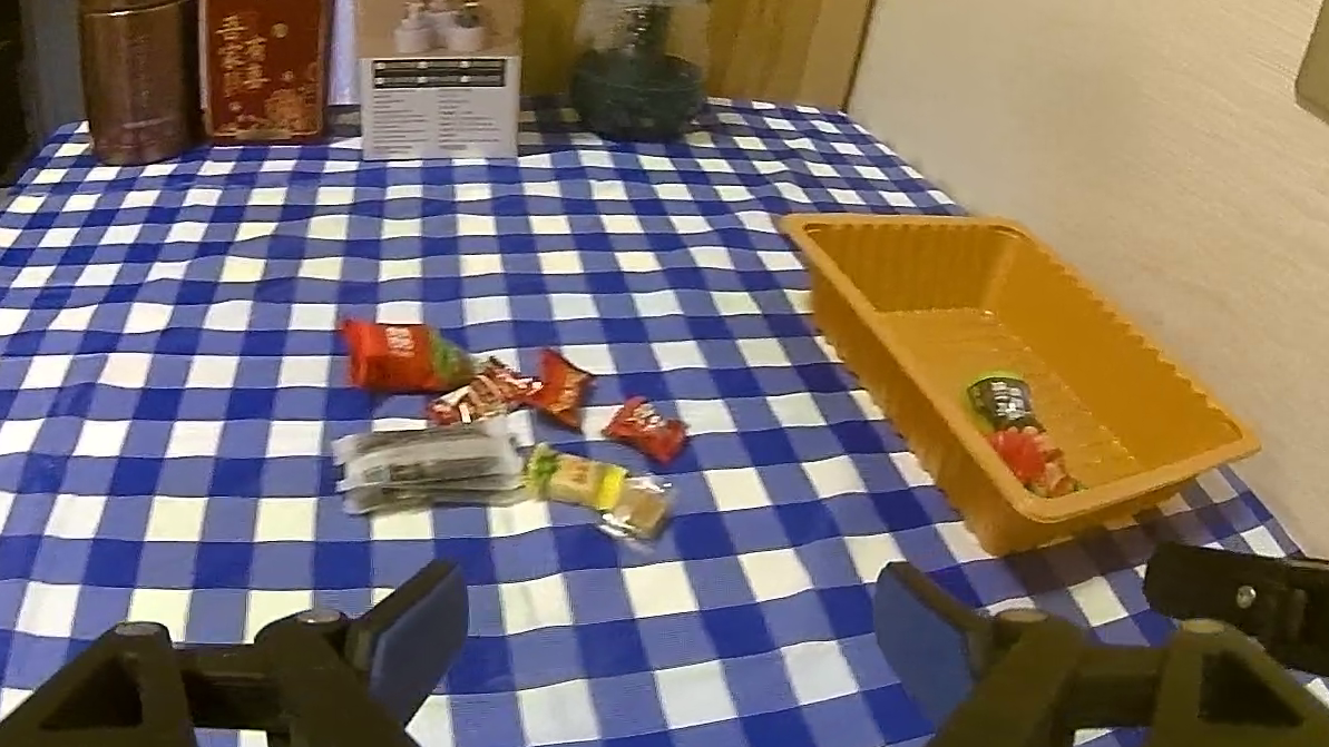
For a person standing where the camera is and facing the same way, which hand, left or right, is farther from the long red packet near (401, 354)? Right
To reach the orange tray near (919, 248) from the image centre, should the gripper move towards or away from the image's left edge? Away from
